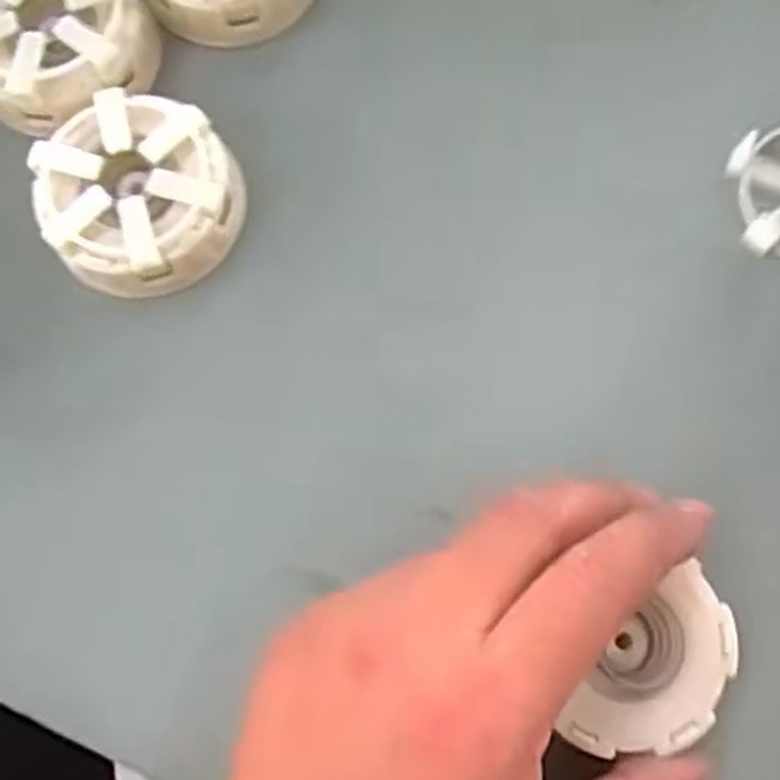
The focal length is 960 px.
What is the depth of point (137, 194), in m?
0.295
